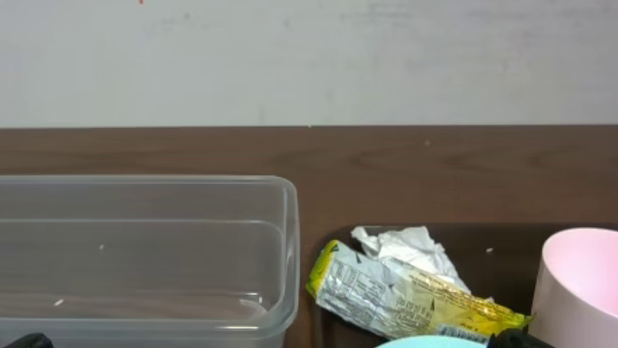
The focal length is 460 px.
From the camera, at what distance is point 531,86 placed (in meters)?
0.60

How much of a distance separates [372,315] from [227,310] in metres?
0.11

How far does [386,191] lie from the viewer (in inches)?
18.82

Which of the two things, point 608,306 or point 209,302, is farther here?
point 209,302

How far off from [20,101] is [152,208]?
17.01 inches

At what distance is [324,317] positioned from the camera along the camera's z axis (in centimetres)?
31.6

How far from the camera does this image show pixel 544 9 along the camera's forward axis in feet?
1.84

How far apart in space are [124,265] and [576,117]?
0.59 metres

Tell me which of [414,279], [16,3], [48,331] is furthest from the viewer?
[16,3]

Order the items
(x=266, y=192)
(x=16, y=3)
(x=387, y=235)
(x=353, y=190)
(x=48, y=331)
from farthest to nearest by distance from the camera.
1. (x=16, y=3)
2. (x=353, y=190)
3. (x=387, y=235)
4. (x=266, y=192)
5. (x=48, y=331)

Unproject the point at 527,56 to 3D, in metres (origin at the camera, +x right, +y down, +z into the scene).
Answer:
(0.268, -0.143, 0.586)

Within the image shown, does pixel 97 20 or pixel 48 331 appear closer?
pixel 48 331

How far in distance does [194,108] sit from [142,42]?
0.10 m

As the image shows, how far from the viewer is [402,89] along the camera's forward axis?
602 mm

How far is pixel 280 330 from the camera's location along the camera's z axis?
19.5 cm

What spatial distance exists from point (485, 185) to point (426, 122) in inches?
6.29

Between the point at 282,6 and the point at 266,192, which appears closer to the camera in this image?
the point at 266,192

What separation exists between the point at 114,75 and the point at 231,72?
15.6 centimetres

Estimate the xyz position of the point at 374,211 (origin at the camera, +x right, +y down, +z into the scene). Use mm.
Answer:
(62, 36, 443)

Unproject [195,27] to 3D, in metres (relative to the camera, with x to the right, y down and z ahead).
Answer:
(-0.140, -0.180, 0.558)

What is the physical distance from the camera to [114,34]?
559 millimetres

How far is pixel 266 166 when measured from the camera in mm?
521

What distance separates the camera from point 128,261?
32.0 cm
